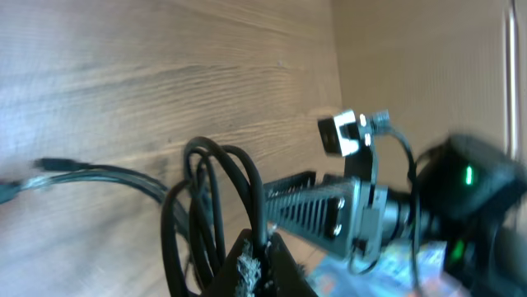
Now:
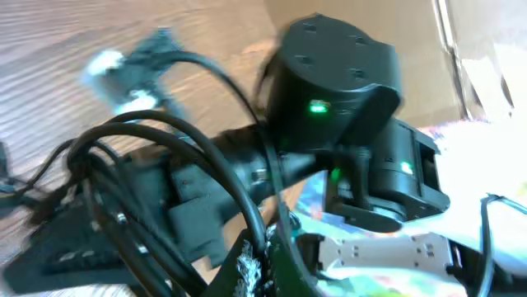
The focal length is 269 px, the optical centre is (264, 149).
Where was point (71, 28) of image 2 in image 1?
[188, 61]
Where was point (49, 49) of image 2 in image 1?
[168, 73]
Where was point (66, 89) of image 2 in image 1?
[167, 107]
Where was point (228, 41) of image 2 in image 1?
[300, 100]
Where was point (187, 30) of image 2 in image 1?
[270, 83]
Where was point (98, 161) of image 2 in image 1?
moved
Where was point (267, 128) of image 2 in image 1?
moved
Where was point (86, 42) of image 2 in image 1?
[194, 74]
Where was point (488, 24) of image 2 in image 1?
out of view
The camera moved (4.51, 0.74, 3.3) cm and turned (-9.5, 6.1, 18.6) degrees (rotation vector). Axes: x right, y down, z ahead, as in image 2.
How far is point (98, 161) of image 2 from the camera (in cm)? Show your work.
Match in image 1: it moved, so can't triangulate
Estimated depth: about 13.6 cm
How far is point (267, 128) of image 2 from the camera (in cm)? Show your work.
Match in image 1: it moved, so can't triangulate
Estimated depth: about 17.7 cm
